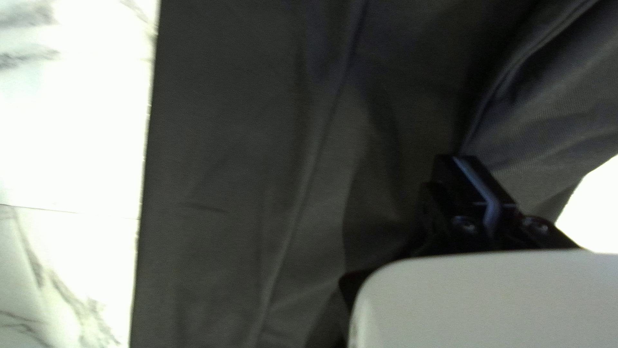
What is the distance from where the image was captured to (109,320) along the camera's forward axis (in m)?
0.295

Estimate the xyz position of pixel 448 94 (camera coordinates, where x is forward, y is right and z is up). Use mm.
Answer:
(196, 76, 49)

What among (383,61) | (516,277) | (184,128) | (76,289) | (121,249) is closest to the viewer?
(516,277)

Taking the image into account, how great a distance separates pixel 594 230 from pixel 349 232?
152 millimetres

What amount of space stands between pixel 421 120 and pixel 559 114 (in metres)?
0.070

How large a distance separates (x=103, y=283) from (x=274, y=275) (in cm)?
14.1

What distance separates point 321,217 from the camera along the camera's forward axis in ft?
0.766

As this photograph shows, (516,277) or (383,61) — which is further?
(383,61)

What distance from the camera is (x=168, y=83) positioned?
20.7 centimetres

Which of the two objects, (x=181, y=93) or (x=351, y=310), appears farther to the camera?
(x=181, y=93)

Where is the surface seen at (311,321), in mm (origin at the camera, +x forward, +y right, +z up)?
(269, 0, -104)

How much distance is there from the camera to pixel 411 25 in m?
0.185

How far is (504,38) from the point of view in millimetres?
182

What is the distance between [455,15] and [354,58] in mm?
55

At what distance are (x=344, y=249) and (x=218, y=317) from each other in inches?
4.62

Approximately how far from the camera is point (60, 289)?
28.6cm

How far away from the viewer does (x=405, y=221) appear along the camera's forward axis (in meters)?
0.226

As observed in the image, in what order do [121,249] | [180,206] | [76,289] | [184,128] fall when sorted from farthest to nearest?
1. [76,289]
2. [121,249]
3. [180,206]
4. [184,128]

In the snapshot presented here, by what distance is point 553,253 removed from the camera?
0.083m

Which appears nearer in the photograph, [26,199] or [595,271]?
[595,271]

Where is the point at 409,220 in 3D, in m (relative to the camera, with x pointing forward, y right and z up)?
(0.226, 0.063, -0.024)

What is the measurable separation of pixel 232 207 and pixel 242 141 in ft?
0.154

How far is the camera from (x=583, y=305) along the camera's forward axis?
0.231ft
